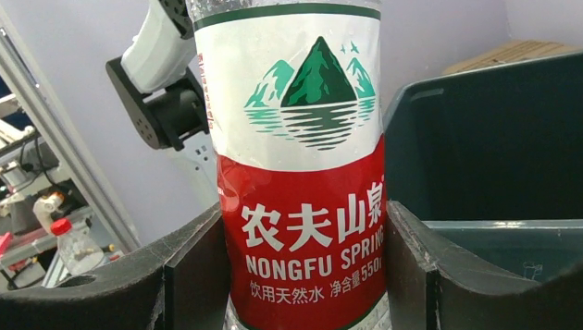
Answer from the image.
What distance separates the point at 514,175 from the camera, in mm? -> 448 mm.
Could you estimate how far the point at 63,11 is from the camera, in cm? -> 78.0 cm.
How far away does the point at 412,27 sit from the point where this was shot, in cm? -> 89.6 cm.
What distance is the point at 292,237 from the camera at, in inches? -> 4.3 in.
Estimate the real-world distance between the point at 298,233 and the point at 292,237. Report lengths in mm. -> 2 mm.
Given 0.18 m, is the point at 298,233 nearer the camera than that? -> Yes.
